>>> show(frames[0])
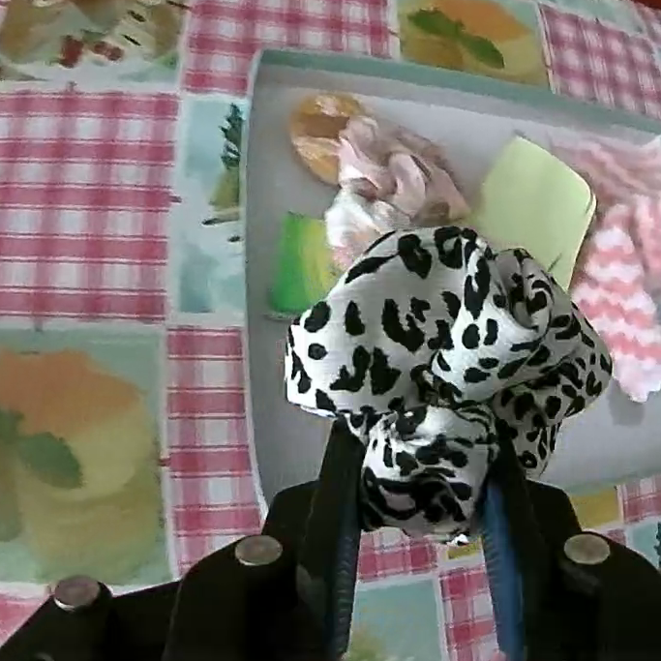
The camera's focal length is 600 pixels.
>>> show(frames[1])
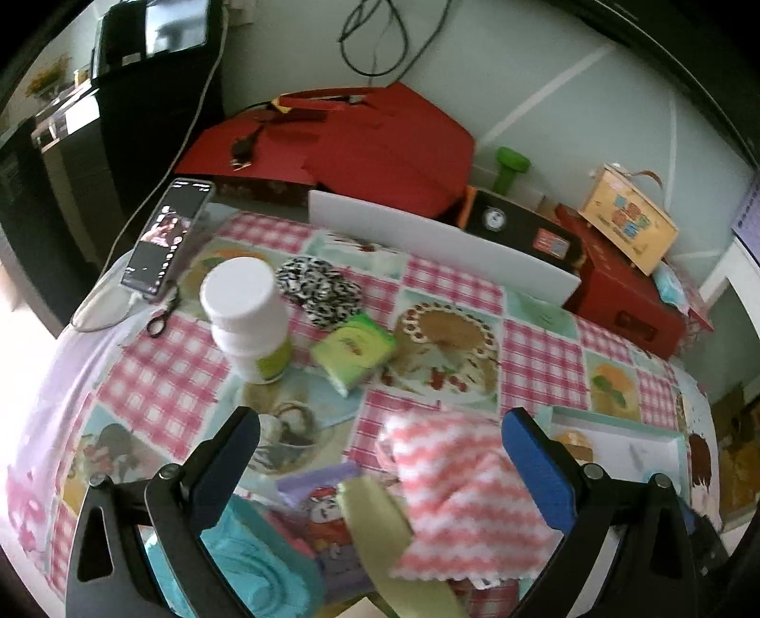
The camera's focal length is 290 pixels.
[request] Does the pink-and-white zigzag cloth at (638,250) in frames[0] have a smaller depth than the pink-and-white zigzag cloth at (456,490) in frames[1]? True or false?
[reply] False.
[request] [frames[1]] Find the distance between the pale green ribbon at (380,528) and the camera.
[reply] About 15.7 cm.
